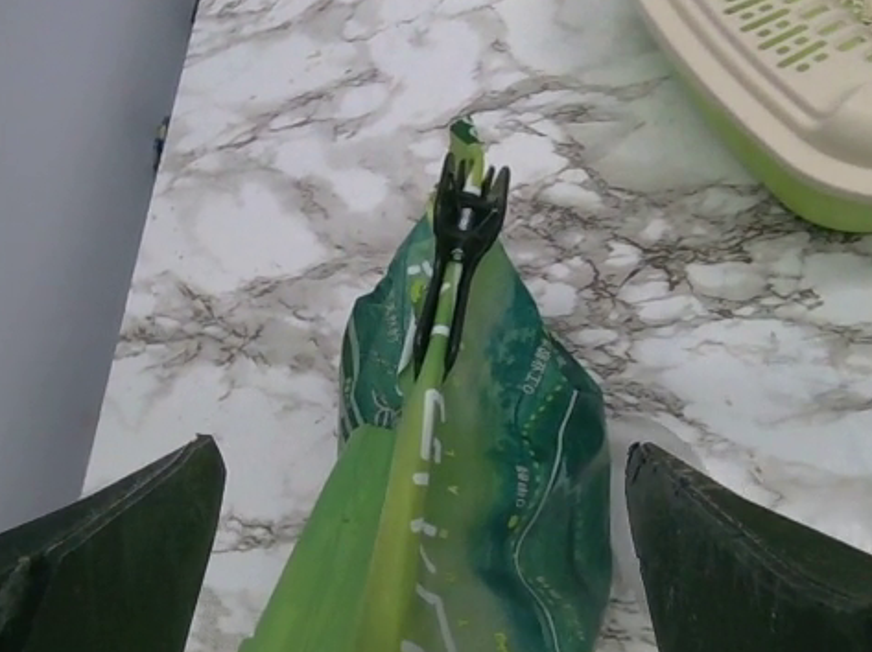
Q1. Pushing the litter box at (863, 142) from its left side in the image, would it travel toward the edge or the middle of the photo?
1: the middle 2: the edge
A1. 2

Q2. Would pulling the litter box at (863, 142) to the left bring it closer to the centre of the photo?
1: yes 2: no
A2. 1

